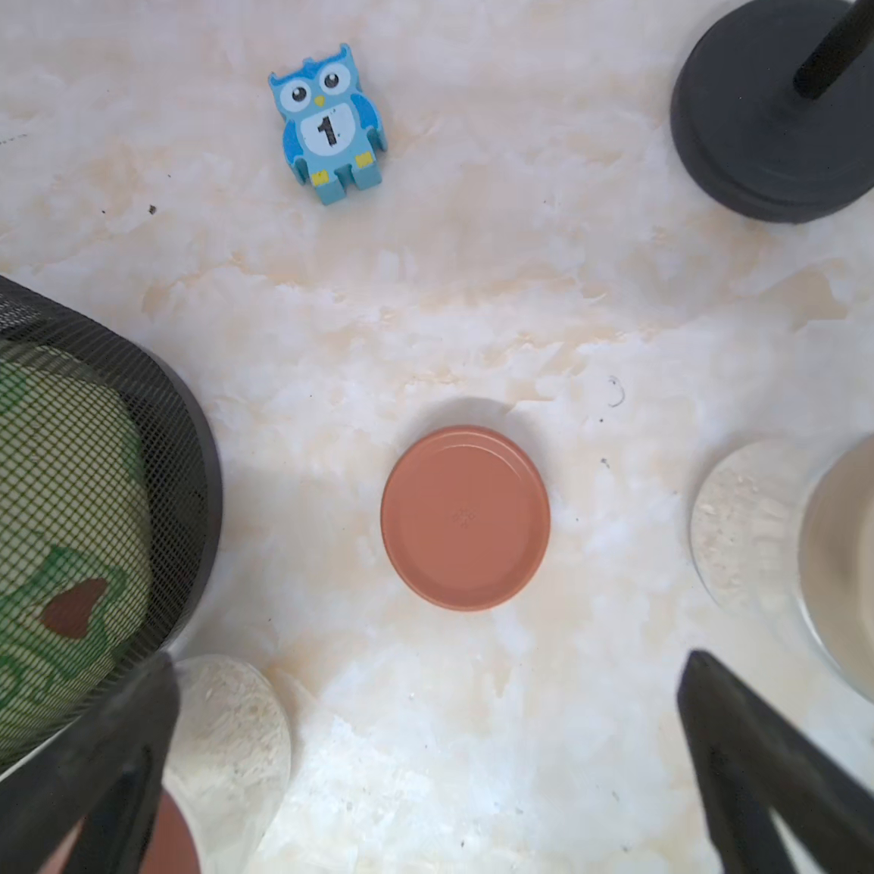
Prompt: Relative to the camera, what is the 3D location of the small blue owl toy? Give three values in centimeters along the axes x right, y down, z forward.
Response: -4.8, -13.3, 26.6

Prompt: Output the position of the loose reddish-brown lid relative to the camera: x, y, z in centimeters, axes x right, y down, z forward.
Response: 1.8, 5.0, 23.9

